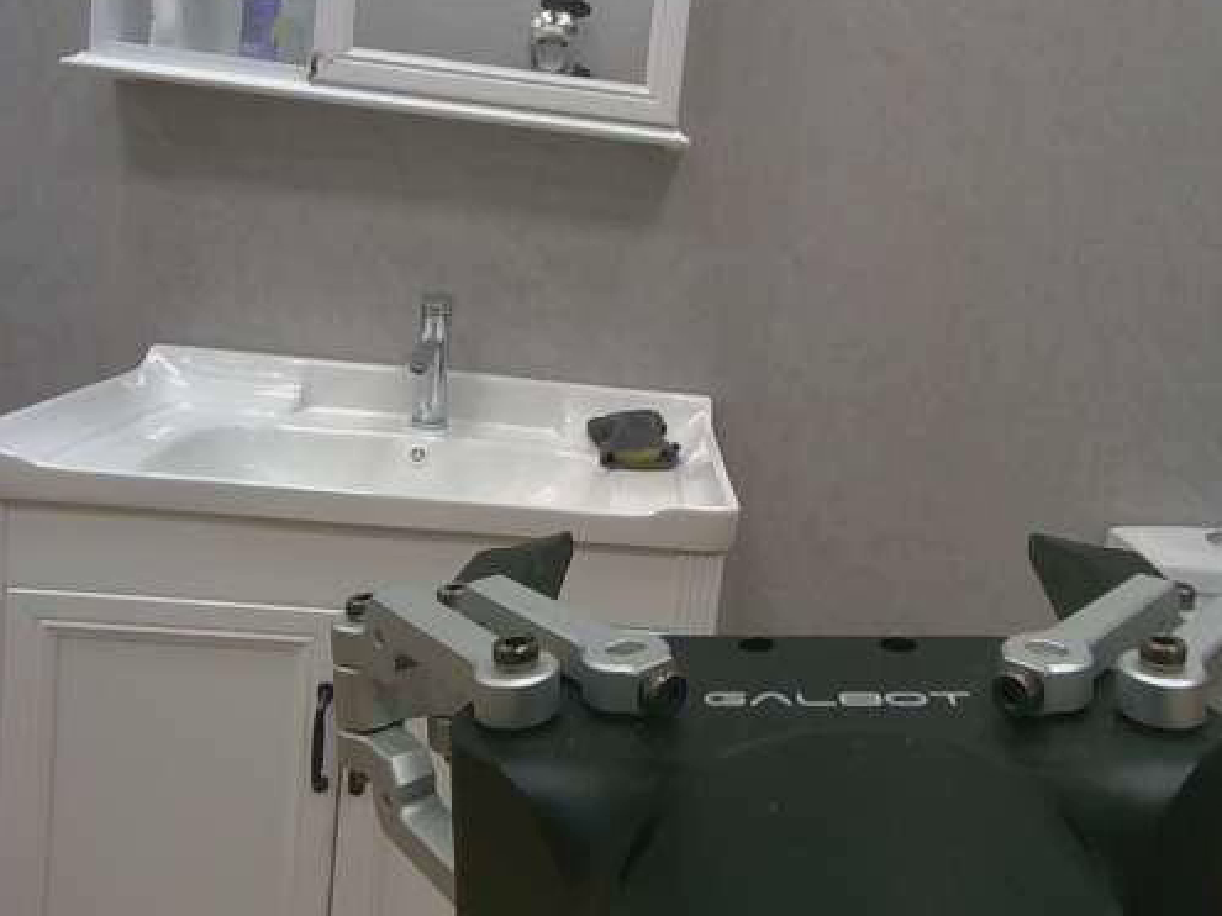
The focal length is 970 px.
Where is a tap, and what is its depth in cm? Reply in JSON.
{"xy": [430, 359], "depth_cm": 124.8}
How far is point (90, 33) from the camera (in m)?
1.158
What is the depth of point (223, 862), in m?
0.965
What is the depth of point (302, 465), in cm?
121.3
